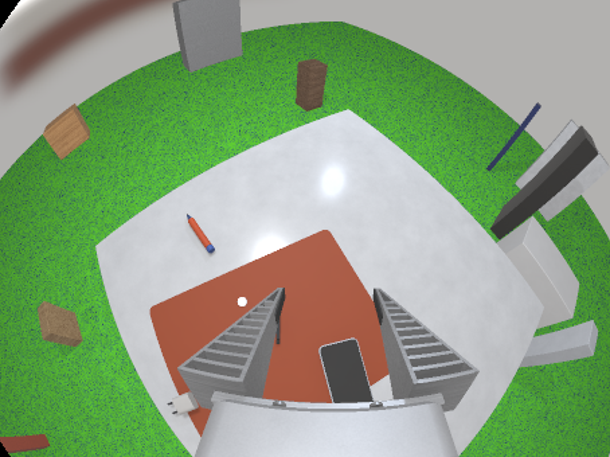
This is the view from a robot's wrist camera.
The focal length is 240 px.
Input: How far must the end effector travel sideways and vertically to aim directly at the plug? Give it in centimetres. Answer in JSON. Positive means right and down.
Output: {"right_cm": -24.8, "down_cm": 28.5}
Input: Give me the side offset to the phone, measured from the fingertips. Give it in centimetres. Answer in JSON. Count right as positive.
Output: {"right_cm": 3.2}
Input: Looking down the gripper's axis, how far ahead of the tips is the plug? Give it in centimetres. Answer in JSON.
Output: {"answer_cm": 3.8}
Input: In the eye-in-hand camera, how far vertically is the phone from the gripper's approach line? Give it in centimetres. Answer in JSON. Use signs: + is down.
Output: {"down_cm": 26.6}
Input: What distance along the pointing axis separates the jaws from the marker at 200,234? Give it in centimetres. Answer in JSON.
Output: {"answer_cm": 28.8}
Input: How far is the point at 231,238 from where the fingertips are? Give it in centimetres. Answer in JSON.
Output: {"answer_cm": 37.8}
